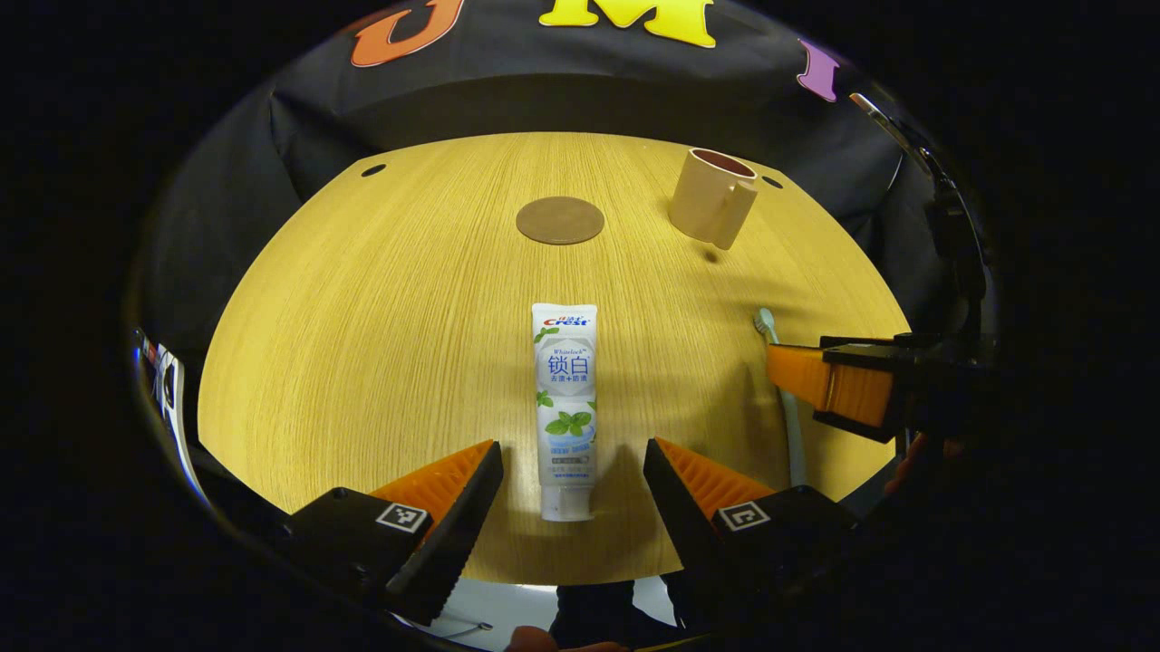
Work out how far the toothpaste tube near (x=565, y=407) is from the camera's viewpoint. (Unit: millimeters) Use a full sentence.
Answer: Looking through the camera, the toothpaste tube near (x=565, y=407) is about 139 mm away.
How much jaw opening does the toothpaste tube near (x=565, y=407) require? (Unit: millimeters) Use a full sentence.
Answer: The width across the toothpaste tube near (x=565, y=407) works out to 30 mm.
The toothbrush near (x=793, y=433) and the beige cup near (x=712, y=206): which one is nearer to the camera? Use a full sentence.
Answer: Of the beige cup near (x=712, y=206) and the toothbrush near (x=793, y=433), the one nearer the lens is the toothbrush.
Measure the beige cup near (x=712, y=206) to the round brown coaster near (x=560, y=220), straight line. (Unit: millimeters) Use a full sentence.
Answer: The vector from the beige cup near (x=712, y=206) to the round brown coaster near (x=560, y=220) has a length of 144 mm.
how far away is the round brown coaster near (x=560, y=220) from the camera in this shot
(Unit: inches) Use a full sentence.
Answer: The z-distance from the camera to the round brown coaster near (x=560, y=220) is 10.0 in.
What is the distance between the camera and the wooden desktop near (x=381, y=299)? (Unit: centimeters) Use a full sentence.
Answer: The wooden desktop near (x=381, y=299) lies at roughly 19.2 cm from the camera.
